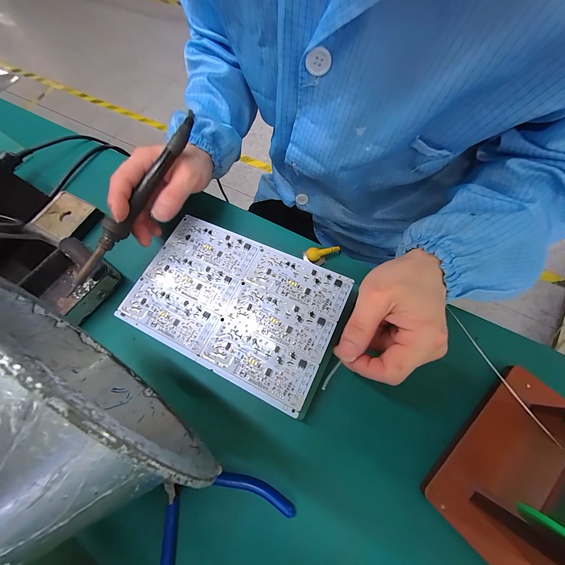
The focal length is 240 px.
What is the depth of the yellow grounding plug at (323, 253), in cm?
27.7
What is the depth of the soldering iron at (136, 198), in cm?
23.9
